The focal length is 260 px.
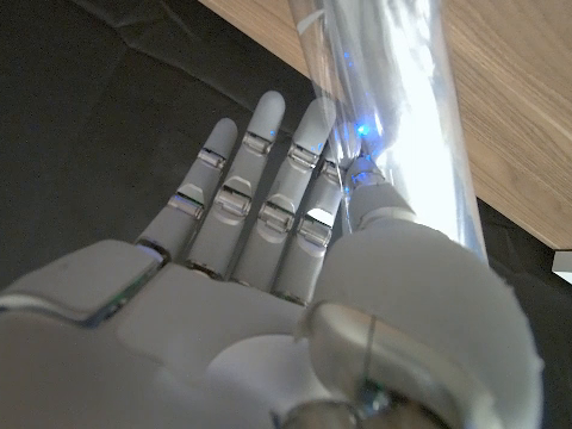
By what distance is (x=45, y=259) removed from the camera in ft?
1.03

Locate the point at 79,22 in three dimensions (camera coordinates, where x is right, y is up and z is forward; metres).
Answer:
(-0.299, 0.256, 0.365)

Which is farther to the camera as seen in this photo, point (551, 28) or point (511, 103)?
point (511, 103)

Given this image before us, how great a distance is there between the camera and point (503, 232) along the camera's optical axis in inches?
22.96

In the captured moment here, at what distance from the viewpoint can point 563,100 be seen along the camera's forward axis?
13.30 inches

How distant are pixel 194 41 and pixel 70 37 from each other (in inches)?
6.79

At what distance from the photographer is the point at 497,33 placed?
30.4 cm

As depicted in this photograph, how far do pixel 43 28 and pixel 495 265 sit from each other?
0.85 m

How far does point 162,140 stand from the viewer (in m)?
0.38

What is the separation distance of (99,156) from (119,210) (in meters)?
0.07

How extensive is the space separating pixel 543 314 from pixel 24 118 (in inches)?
37.69

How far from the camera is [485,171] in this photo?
48.1 cm

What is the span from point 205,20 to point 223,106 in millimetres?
136

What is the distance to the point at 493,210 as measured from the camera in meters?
0.58

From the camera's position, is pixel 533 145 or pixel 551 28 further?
pixel 533 145

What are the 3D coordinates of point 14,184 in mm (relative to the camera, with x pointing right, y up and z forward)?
(-352, 37, 314)

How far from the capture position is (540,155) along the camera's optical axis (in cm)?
41.3

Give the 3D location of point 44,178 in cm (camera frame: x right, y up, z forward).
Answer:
(-32.0, 4.5, 32.5)

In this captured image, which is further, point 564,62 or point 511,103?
point 511,103

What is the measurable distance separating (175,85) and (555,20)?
17.21 inches

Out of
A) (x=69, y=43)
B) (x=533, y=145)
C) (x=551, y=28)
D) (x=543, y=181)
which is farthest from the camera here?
(x=543, y=181)

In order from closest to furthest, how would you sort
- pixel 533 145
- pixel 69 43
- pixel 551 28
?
pixel 551 28
pixel 69 43
pixel 533 145

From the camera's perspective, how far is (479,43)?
0.32m
